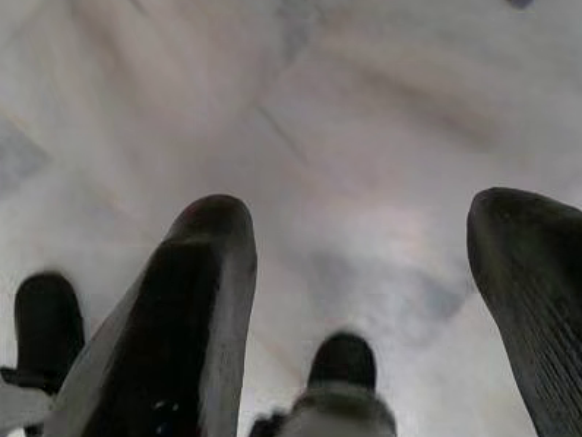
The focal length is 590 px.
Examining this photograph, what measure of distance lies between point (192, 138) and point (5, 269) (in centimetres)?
25.9

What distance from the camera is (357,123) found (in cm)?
66.5

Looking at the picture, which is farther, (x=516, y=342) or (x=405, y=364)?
(x=405, y=364)

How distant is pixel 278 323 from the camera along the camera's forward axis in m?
0.660

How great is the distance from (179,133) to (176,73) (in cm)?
7.1

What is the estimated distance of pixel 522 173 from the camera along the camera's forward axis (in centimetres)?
65.5

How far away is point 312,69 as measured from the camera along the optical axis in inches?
26.35

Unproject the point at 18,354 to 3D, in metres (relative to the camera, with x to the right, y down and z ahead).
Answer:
(-0.289, 0.143, 0.641)

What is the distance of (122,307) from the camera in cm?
7.1

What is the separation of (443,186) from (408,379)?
214 millimetres

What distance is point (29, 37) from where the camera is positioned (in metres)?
0.693

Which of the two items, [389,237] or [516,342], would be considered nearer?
[516,342]

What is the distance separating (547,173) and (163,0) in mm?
488

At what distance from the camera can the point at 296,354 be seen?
0.658 meters

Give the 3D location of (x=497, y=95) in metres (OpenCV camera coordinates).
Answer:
(0.235, -0.140, 0.659)

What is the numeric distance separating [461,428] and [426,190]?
0.847ft

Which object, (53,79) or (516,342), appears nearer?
(516,342)

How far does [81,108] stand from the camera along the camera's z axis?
2.244ft

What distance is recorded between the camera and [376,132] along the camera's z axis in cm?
66.3

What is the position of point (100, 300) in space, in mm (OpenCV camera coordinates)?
(-213, 90, 672)

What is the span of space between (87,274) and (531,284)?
0.653m
